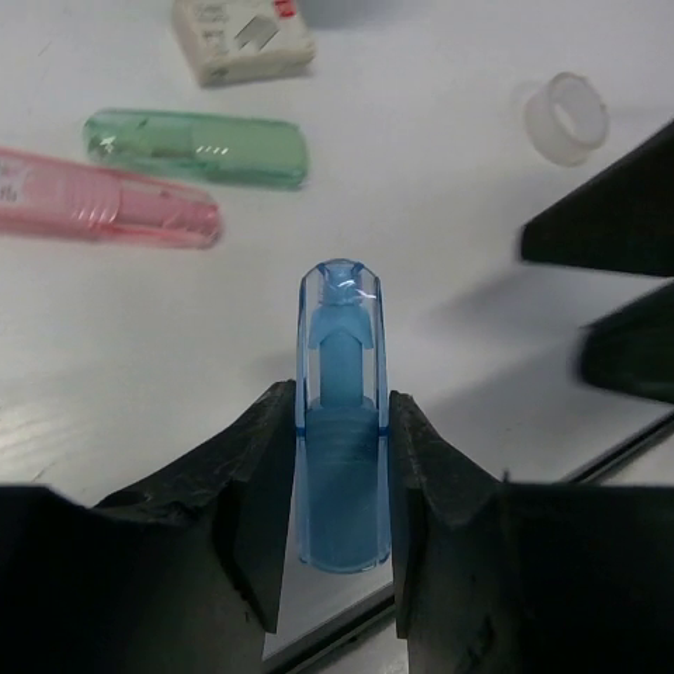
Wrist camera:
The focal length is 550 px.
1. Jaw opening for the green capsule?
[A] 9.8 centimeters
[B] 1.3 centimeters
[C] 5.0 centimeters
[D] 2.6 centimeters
[D] 2.6 centimeters
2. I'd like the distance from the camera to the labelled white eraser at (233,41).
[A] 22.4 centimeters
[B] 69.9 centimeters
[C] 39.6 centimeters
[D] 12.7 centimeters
[A] 22.4 centimeters
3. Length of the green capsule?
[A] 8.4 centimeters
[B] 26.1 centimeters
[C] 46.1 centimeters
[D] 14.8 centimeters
[A] 8.4 centimeters
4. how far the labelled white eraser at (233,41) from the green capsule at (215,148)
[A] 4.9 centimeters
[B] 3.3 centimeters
[A] 4.9 centimeters
